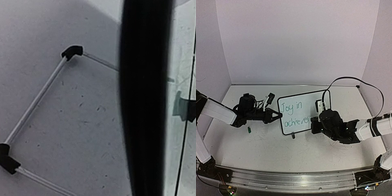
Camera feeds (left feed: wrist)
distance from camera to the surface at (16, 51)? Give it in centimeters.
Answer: about 28.5 centimeters
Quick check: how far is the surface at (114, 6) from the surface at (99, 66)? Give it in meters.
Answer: about 0.140 meters
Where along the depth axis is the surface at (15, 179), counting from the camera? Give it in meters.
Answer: about 0.207 meters
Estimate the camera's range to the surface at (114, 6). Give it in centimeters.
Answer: about 41.2 centimeters
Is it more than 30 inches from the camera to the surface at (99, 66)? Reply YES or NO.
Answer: NO
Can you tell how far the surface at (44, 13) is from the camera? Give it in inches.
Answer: about 13.4 inches
